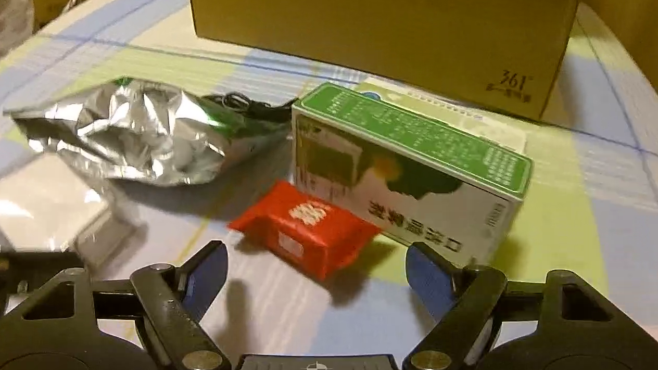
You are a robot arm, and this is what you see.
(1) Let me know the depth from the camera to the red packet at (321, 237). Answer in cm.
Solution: The depth is 16 cm.
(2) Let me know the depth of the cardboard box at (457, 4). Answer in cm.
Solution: The depth is 25 cm.
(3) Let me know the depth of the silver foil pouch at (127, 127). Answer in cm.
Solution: The depth is 20 cm.
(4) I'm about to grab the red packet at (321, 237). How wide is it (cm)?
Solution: Close to 3 cm.
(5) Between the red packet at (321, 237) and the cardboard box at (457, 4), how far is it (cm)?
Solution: Somewhere around 19 cm.
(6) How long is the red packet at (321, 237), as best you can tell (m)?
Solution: It's about 0.05 m long.
